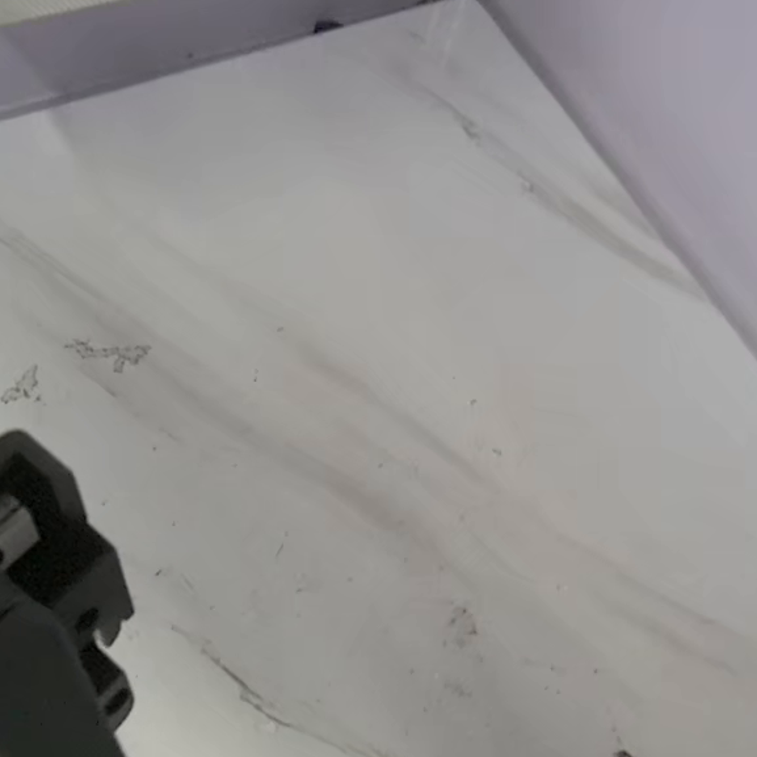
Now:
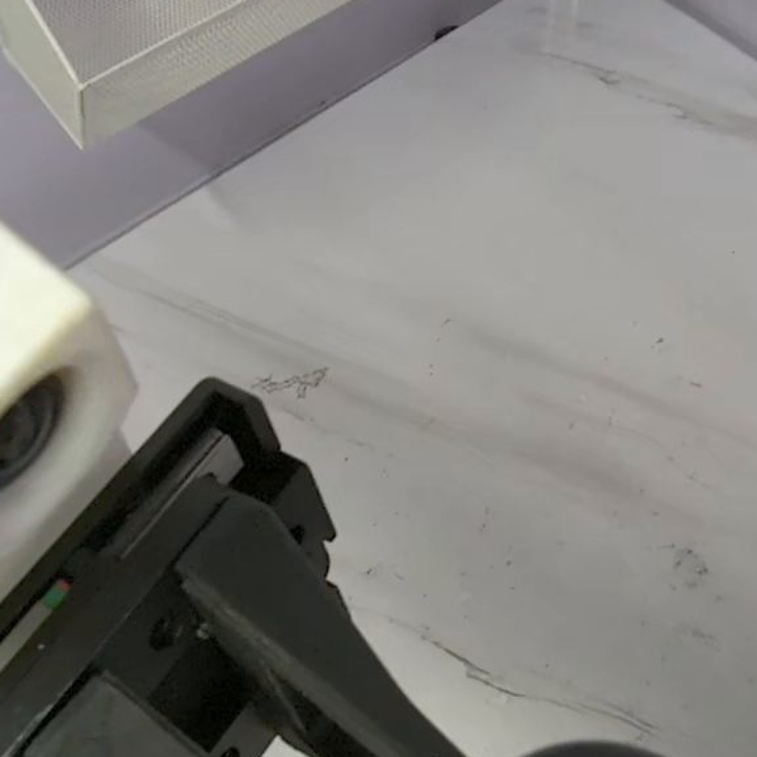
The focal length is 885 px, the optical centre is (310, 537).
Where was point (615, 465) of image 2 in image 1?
[414, 513]
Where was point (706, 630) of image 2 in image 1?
[466, 688]
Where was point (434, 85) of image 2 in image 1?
[308, 80]
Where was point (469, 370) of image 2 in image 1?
[292, 385]
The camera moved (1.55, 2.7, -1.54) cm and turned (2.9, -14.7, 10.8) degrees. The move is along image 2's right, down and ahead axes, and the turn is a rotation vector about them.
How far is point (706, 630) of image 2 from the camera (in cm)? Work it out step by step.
Same point in image 1: (466, 688)
Lens distortion: small, but non-square pixels can throw off triangulation
Depth by eye ≈ 45.8 cm
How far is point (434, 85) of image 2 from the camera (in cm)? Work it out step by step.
Same point in image 1: (308, 80)
Lens distortion: small, but non-square pixels can throw off triangulation
Depth by eye ≈ 66.0 cm
